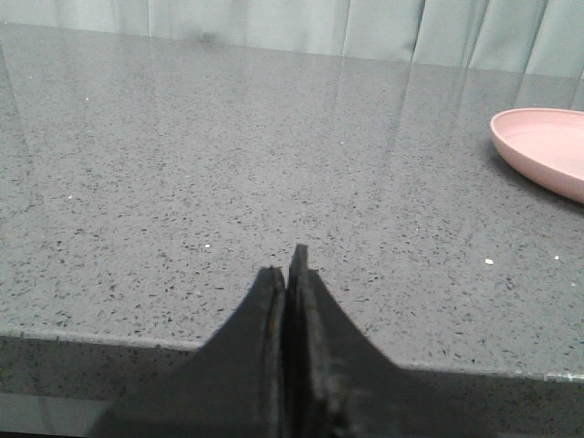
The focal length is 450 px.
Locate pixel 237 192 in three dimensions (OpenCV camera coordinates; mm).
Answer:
(-38, -5, 304)

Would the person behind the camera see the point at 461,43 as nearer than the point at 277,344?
No

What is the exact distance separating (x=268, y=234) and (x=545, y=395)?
15.3cm

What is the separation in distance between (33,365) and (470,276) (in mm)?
212

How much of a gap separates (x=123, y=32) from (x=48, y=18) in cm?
11.9

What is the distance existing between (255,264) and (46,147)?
0.686ft

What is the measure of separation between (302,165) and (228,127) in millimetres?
98

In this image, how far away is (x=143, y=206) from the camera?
27.7cm

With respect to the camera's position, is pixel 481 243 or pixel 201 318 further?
pixel 481 243

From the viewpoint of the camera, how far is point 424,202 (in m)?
0.314

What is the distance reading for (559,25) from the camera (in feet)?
2.355

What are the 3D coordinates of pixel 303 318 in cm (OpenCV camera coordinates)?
(0.2, 2.5, 9.4)

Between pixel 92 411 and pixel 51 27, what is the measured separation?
28.65 inches

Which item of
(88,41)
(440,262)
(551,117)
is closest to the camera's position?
(440,262)

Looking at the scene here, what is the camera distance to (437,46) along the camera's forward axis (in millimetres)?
736

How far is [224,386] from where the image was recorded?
0.208 feet

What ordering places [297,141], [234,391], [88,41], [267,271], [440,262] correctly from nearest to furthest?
[234,391]
[267,271]
[440,262]
[297,141]
[88,41]

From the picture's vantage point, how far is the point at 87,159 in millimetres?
327

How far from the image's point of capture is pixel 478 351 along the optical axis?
0.643ft

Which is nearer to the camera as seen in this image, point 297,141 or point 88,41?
point 297,141

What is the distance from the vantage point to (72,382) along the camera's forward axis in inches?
7.48

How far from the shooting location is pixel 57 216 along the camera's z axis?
0.850 feet

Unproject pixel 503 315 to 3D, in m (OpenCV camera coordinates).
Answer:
(0.102, 0.056, 0.218)
